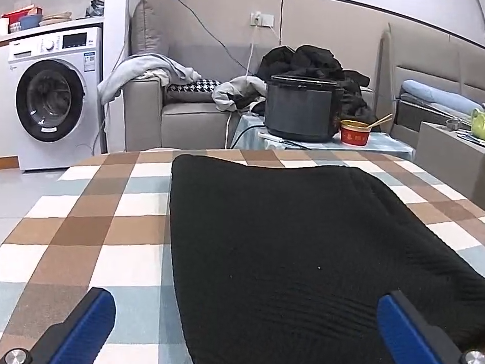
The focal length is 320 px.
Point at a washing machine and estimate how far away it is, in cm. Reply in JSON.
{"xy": [54, 71], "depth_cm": 157.0}
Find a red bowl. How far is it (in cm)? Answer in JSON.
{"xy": [354, 131], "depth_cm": 120.6}
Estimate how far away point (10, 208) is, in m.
1.418
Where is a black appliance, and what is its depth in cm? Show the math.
Location: (303, 108)
Edge pixels: (265, 104), (338, 114)
Size in the image = sqrt((338 - 265)^2 + (114 - 104)^2) = 74 px
True size: about 30.0 cm
Distance from the camera = focal length * true size / size in the image = 320 * 30.0 / 74 = 129.7 cm
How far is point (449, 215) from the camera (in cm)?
45.2
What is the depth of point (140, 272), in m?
0.300
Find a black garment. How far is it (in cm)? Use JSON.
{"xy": [286, 260], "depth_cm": 31.2}
